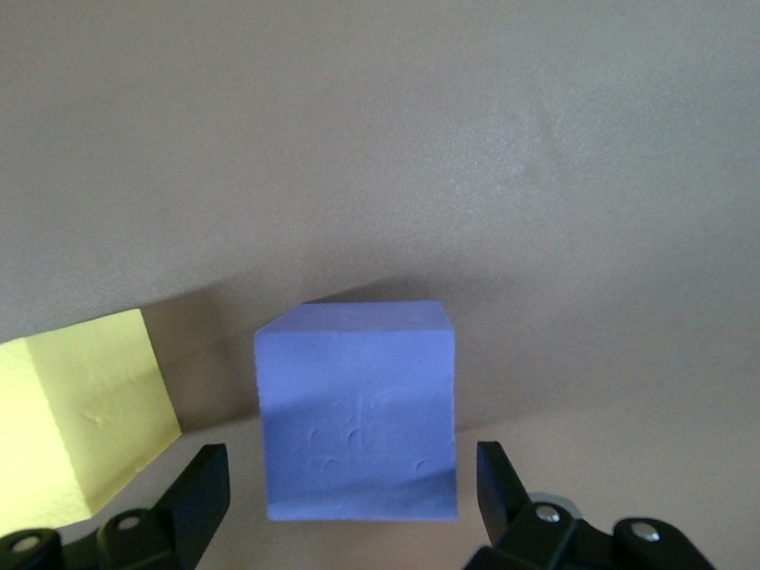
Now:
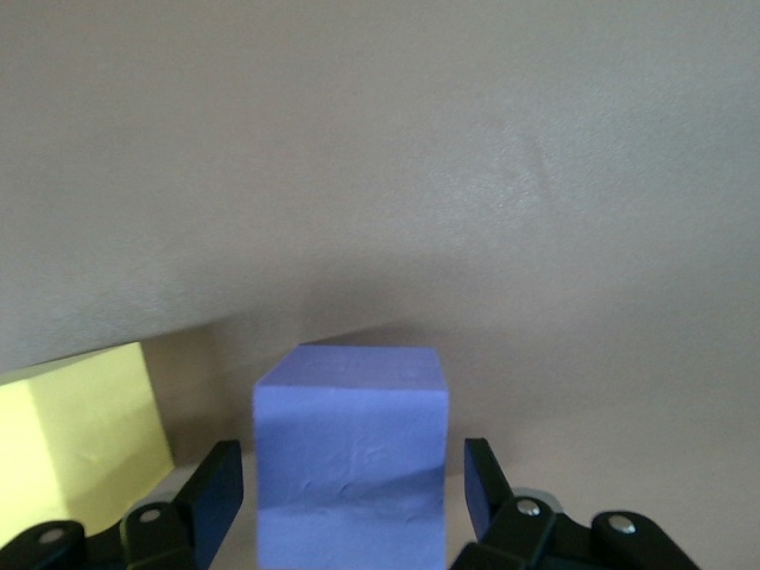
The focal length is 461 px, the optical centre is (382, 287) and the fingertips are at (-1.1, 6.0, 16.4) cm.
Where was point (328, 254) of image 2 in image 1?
[327, 210]
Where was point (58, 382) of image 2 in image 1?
[58, 343]
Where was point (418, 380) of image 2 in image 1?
[423, 323]
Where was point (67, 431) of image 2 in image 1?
[69, 391]
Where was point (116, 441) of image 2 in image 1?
[121, 404]
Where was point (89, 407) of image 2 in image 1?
[91, 370]
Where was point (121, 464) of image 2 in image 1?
[127, 427]
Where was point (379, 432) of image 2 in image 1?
[385, 375]
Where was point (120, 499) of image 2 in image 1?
[128, 461]
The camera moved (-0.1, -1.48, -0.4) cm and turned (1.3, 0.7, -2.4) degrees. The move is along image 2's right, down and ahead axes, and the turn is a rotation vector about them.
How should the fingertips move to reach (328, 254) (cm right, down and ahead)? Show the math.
In image 1: (327, 210)
Lens distortion: small
With the camera's turn undone = (327, 210) rotated by (-1.3, -0.7, 2.4) degrees = (325, 218)
Parallax in y = 218 - 254 = -36 px
Pixels from centre = 218 - 287 = -69 px
Depth = (focal length × move down - pixels from centre × move ahead) / parallax = (461 × (-1.48) - (-69) × (-0.4)) / (-36) = (-682.28 - 27.6) / (-36) = -709.88 / (-36) = 19.7 cm
Right of the camera = (x - centre x) × depth / focal length = (328 - 382) × 19.7 / 461 = -2.3 cm
Down from the camera = (y - centre y) × depth / focal length = (254 - 287) × 19.7 / 461 = -1.4 cm
From the fingertips = (right, down, depth) - fingertips = (-2.3, -1.4, 19.7) - (-1.1, 6.0, 16.4) = (-1.2, -7.4, 3.3) cm
Would the fingertips close on that exact spot? no
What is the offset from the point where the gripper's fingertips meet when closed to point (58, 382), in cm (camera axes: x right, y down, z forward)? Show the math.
In image 1: (58, 343)
Lens distortion: small
With the camera's turn undone = (58, 343) rotated by (-1.3, -0.7, 2.4) degrees = (46, 340)
Parallax in y = 340 - 382 = -42 px
Pixels from centre = 340 - 287 = 53 px
Depth = (focal length × move down - pixels from centre × move ahead) / parallax = (461 × (-1.48) - 53 × (-0.4)) / (-42) = (-682.28 - (-21.2)) / (-42) = -661.08 / (-42) = 15.7 cm
Right of the camera ≈ -11.2 cm
Down from the camera ≈ 3.3 cm
From the fingertips = (right, down, depth) - fingertips = (-11.2, 3.3, 15.7) - (-1.1, 6.0, 16.4) = (-10.1, -2.7, -0.7) cm
Would the fingertips close on that exact spot? no
